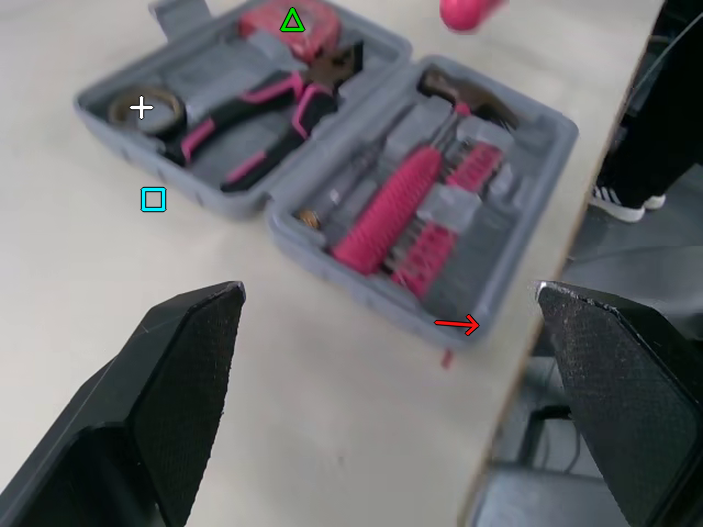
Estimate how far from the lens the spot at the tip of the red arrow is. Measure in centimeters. 19.7 centimeters.
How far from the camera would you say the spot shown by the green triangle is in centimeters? 30.2 centimeters.
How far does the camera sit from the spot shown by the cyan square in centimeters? 22.1 centimeters.
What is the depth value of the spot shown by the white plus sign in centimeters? 24.6 centimeters.
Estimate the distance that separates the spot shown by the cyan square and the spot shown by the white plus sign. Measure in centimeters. 6.6 centimeters.
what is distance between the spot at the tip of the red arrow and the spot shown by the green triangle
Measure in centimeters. 24.9 centimeters.
